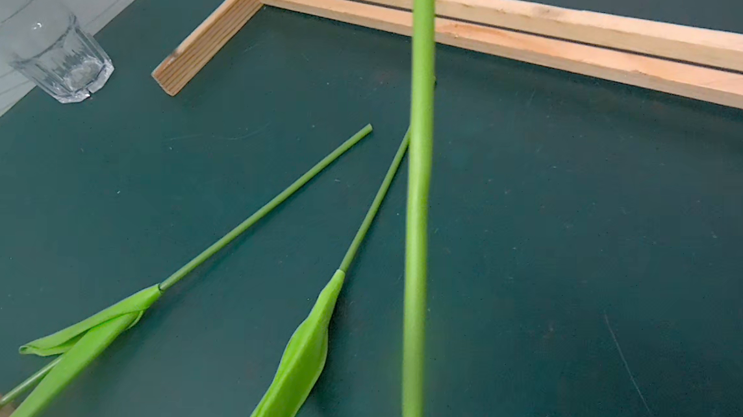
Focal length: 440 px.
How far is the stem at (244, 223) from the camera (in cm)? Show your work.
Real span ≈ 18.3 cm
Endpoints: (160, 289), (371, 127)
Span in pixels = √((371 - 160)² + (289 - 127)²) = 266 px
Depth = focal length · real span / span in pixels = 440 · 18.3 / 266 = 30.3 cm
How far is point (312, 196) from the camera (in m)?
0.313
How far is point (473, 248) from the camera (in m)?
0.259
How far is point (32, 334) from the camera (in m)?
0.311
